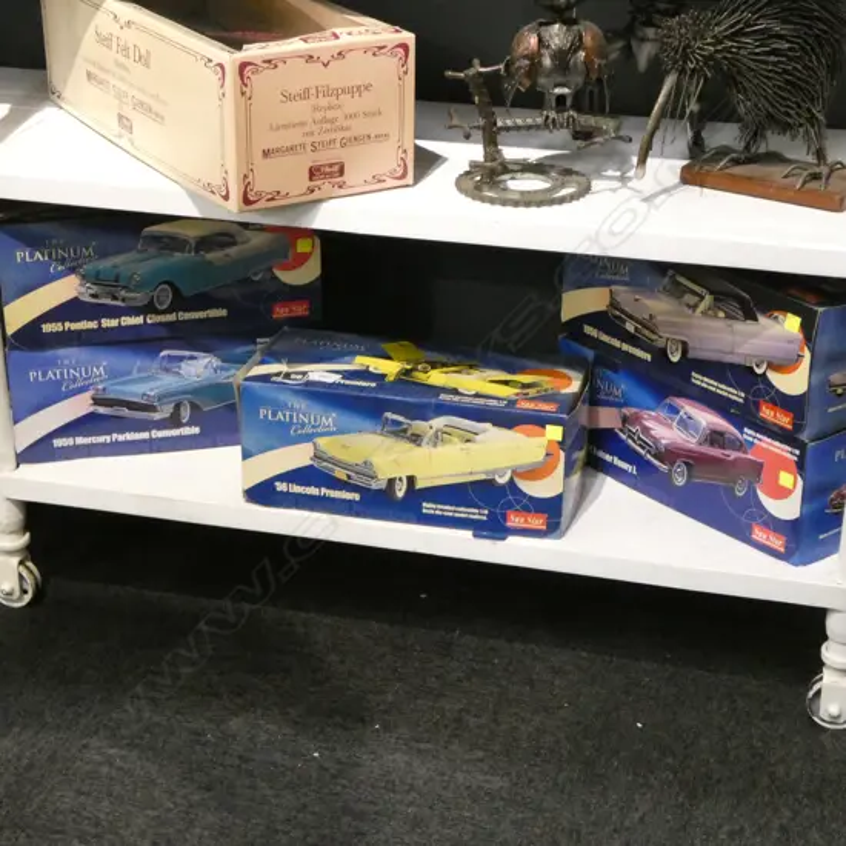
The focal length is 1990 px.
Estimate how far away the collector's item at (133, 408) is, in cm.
235.0
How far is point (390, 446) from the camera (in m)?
2.188
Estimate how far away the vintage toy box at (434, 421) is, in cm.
226.0
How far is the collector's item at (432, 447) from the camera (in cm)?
226.0
